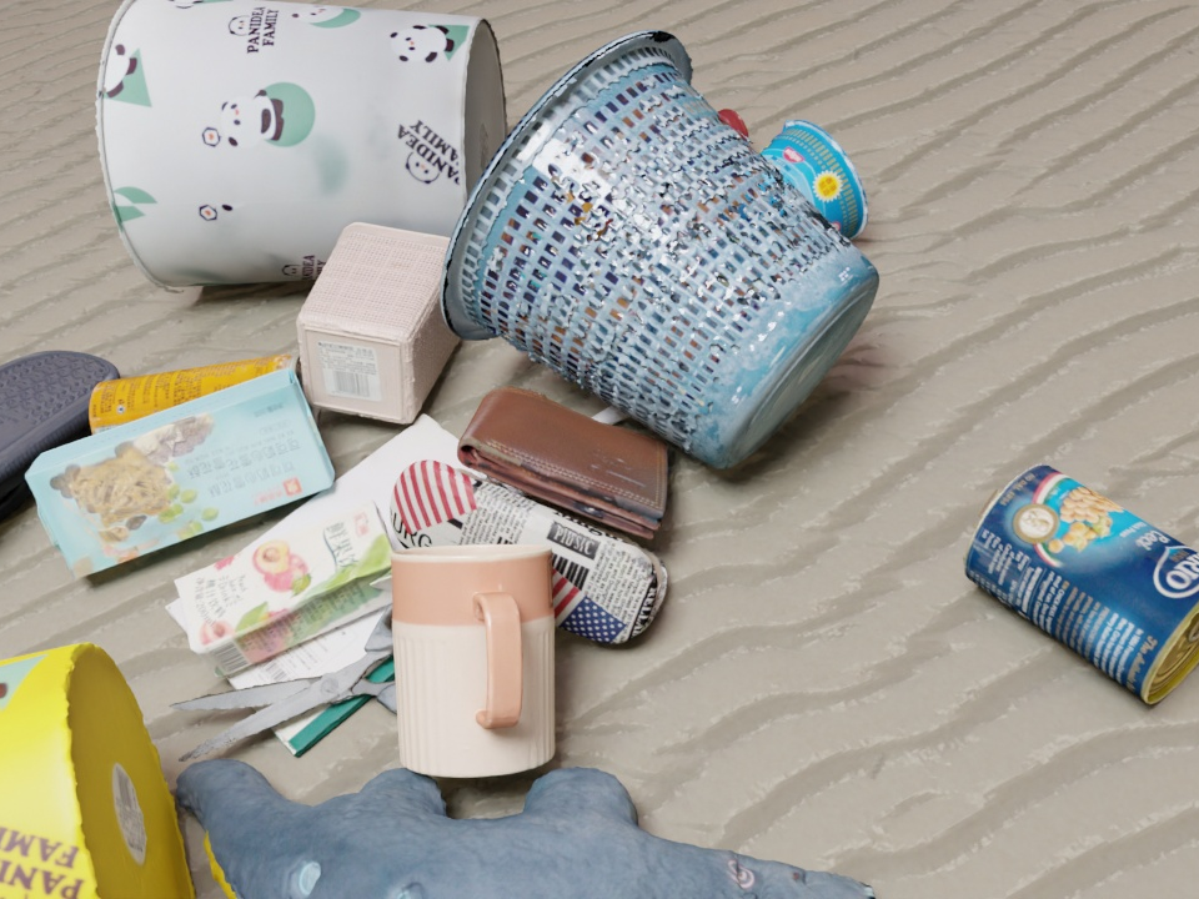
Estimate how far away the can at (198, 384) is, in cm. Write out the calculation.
Edges: (88, 421), (290, 354)
Actual span ≈ 14.7 cm
Span in the image = √((290 - 88)² + (421 - 354)²) = 213 px
Focal length ≈ 1150 px
Depth = focal length · actual span / span in the image = 1150 · 14.7 / 213 = 79.4 cm
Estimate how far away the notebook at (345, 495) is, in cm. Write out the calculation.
Edges: (454, 436), (188, 758)
Actual span ≈ 25.6 cm
Span in the image = √((454 - 188)² + (758 - 436)²) = 418 px
Depth = focal length · actual span / span in the image = 1150 · 25.6 / 418 = 70.4 cm
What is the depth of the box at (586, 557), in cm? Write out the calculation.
Edges: (391, 494), (659, 612)
Actual span ≈ 16.4 cm
Span in the image = √((659 - 391)² + (612 - 494)²) = 293 px
Depth = focal length · actual span / span in the image = 1150 · 16.4 / 293 = 64.4 cm
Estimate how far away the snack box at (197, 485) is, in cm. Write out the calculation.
Edges: (40, 520), (316, 421)
Actual span ≈ 18.8 cm
Span in the image = √((316 - 40)² + (520 - 421)²) = 293 px
Depth = focal length · actual span / span in the image = 1150 · 18.8 / 293 = 73.8 cm
